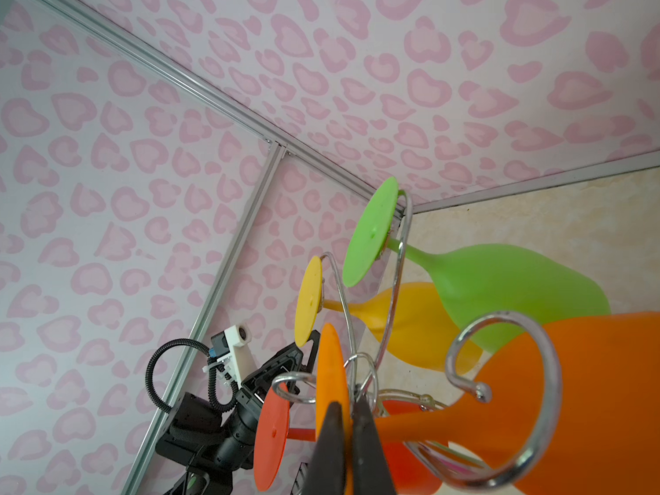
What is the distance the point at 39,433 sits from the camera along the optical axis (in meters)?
0.633

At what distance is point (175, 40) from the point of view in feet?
2.050

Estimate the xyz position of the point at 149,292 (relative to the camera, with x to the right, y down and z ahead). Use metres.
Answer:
(-0.413, 0.098, 0.703)

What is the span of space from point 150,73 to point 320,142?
407 millimetres

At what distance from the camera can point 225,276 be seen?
2.380ft

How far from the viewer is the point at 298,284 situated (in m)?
0.823

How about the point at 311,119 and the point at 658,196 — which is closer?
the point at 658,196

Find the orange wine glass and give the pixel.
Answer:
(634, 397)

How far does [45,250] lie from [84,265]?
2.74 inches

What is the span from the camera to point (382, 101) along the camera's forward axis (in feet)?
1.714

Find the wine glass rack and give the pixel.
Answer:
[502,317]

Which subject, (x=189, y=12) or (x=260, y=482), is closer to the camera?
(x=260, y=482)

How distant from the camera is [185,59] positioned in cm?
66.7

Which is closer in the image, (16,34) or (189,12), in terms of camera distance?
(189,12)

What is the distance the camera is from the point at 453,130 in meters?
0.507

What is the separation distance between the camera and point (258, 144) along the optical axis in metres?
0.780

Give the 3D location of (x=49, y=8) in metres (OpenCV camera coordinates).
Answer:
(-0.567, -0.455, 0.637)

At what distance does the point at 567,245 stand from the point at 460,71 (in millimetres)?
277

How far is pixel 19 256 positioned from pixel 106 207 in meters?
0.173
